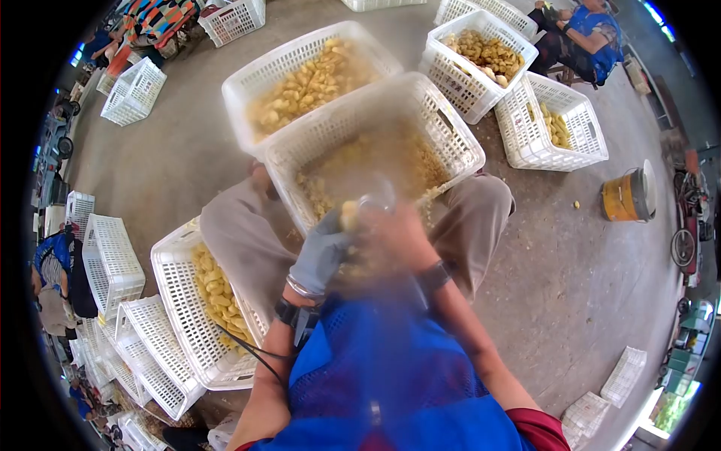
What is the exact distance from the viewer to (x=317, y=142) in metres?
0.673

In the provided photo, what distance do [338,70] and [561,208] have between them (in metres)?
1.187

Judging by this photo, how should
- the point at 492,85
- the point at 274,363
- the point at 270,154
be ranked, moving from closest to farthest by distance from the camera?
the point at 274,363 < the point at 270,154 < the point at 492,85

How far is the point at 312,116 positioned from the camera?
53.4cm

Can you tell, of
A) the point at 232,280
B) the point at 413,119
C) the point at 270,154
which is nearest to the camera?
the point at 232,280

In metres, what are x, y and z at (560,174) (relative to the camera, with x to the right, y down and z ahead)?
(0.933, -0.304, 0.898)

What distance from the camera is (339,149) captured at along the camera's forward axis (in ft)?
2.597

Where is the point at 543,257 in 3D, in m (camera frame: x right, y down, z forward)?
(0.762, 0.114, 0.882)

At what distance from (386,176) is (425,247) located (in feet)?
1.839

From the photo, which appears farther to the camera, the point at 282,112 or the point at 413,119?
the point at 413,119

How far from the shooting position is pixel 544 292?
880 mm

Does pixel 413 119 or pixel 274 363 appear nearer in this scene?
pixel 274 363

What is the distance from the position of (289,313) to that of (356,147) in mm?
651

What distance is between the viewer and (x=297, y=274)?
1.113 ft

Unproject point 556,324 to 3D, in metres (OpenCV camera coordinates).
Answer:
(0.919, 0.477, 0.879)

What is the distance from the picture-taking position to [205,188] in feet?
2.473

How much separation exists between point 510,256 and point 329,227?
80.0 cm

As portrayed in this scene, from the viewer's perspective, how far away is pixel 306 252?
0.343 meters

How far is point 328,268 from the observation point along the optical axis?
13.98 inches

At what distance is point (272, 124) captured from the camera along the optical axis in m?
0.656

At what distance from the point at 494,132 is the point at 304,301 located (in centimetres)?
100.1

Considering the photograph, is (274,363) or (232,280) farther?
(232,280)

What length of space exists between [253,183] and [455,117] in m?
0.586
